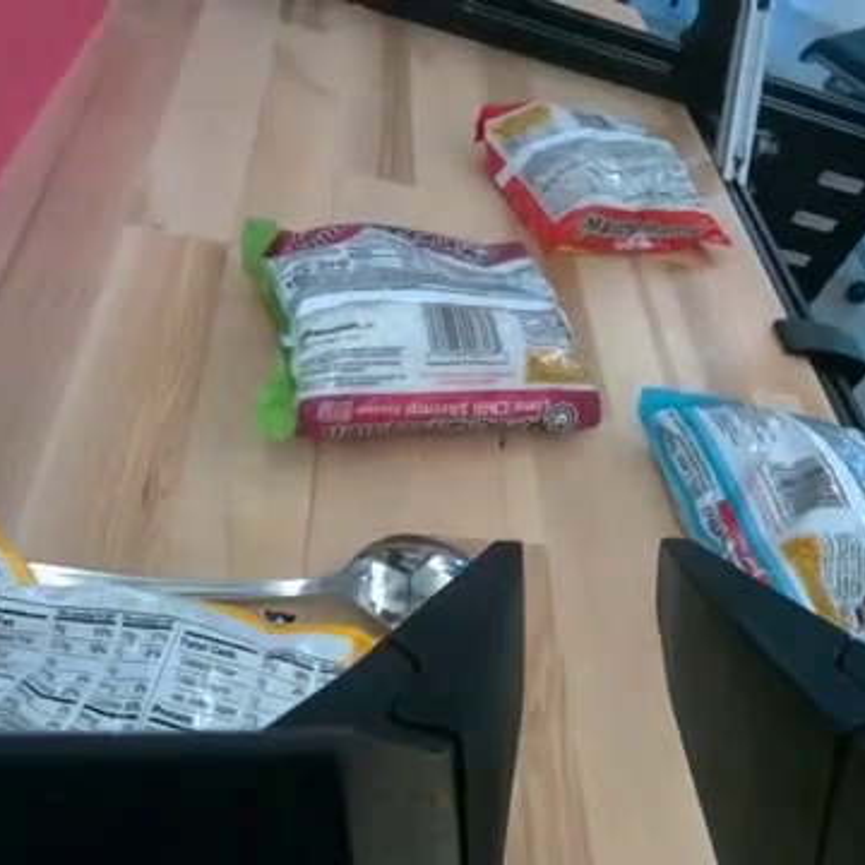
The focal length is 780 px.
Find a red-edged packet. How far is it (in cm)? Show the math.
Position in the image: (594, 176)
Opposite edges: (491, 177), (690, 177)
Span in pixels = 690 − 491 = 199 px
Actual span ≈ 12.2 cm
Distance from the camera = focal length × actual span / span in pixels = 780 × 12.2 / 199 = 47.8 cm
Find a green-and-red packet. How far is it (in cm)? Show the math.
Position in the image: (419, 337)
Opposite edges: (274, 328), (567, 322)
Span in pixels = √((567 − 274)² + (328 − 322)²) = 293 px
Actual span ≈ 11.9 cm
Distance from the camera = focal length × actual span / span in pixels = 780 × 11.9 / 293 = 31.7 cm
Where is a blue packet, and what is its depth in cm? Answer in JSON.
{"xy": [813, 520], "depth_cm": 29.9}
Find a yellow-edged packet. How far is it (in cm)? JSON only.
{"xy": [49, 637], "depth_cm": 18.9}
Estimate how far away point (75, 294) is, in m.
0.304
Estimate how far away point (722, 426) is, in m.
0.339
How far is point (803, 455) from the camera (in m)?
0.326
